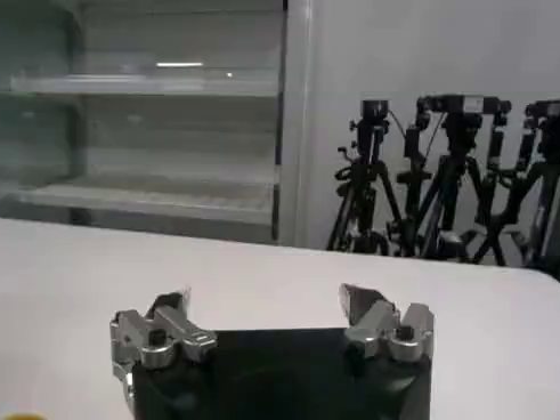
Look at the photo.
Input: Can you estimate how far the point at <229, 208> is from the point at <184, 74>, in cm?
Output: 68 centimeters.
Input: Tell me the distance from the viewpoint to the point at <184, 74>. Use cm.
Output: 147 centimeters.
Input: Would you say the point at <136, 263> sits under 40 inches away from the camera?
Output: Yes.
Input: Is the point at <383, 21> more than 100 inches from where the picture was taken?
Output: No.
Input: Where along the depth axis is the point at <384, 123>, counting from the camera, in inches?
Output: 41 inches.
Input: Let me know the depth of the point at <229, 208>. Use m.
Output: 1.10 meters.
